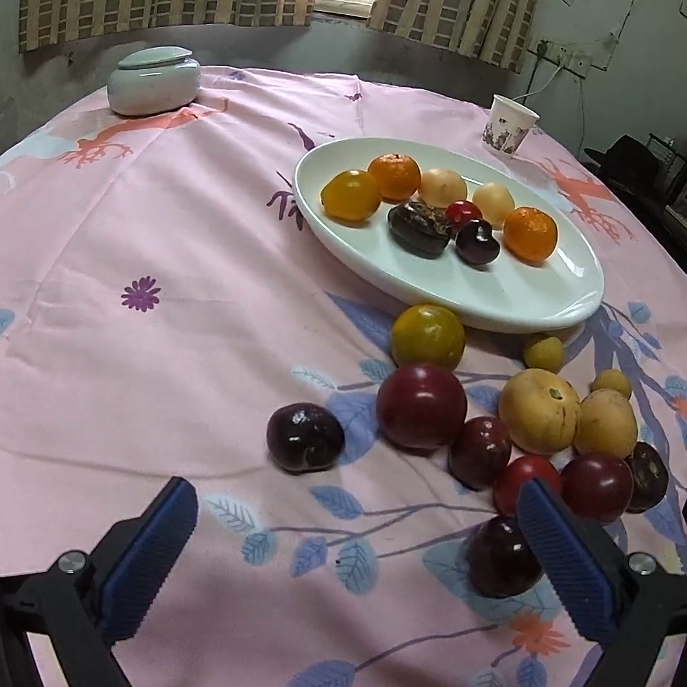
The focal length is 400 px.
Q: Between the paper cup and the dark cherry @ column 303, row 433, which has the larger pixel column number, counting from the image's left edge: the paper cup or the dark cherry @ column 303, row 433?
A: The paper cup
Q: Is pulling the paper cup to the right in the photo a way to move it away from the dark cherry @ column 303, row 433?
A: Yes
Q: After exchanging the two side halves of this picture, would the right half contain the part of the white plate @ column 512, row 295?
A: No
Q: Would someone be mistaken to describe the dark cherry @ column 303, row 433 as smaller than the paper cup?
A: No
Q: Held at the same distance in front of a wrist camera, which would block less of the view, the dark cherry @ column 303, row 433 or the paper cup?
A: The dark cherry
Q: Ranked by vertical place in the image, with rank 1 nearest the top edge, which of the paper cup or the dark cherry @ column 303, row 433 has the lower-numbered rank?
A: The paper cup
